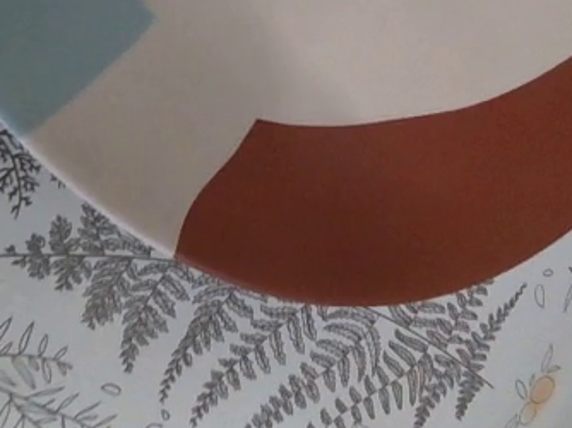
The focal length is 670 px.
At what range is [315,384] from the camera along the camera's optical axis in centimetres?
18.2

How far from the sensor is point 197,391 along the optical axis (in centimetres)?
16.2

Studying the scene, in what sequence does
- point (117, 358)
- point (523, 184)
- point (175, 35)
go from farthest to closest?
point (523, 184) → point (117, 358) → point (175, 35)

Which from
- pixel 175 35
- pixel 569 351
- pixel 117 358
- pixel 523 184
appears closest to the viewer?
pixel 175 35

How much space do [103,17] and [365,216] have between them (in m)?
0.07

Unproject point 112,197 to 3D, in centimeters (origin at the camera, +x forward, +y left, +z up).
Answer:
(12.2, 3.2, 0.3)

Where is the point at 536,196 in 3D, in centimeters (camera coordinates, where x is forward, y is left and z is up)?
(18.3, -6.9, 0.5)

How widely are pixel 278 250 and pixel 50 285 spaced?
0.05 m

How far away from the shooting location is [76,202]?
0.438 feet

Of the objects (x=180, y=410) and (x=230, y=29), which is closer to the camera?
(x=230, y=29)

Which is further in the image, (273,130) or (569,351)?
(569,351)

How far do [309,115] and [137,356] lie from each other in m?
0.07

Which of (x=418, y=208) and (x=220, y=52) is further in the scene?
(x=418, y=208)

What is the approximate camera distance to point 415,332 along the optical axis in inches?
7.77

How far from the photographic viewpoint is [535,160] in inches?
7.10

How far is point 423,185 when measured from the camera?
16.3cm

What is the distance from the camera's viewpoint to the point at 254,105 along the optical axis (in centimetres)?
13.9

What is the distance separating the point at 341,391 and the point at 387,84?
8.7 centimetres

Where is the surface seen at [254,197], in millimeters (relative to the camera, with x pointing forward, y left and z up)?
(140, 7, 3)

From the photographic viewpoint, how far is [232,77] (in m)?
0.14

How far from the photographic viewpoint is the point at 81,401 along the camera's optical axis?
14.7 centimetres

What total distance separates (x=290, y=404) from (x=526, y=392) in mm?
103
